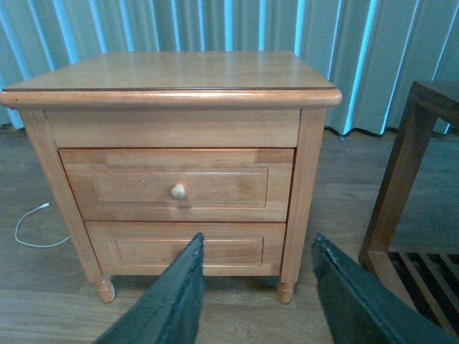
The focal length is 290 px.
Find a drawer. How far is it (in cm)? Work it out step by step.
Pixel: (230, 185)
Endpoints: (70, 185), (289, 185)
Size in pixels = 289 - 70 = 219 px
Actual size ~ 37.7 cm
Depth = focal length * actual size / size in pixels = 290 * 37.7 / 219 = 49.9 cm
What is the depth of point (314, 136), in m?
0.437
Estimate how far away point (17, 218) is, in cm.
96.5
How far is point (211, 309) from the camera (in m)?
0.663
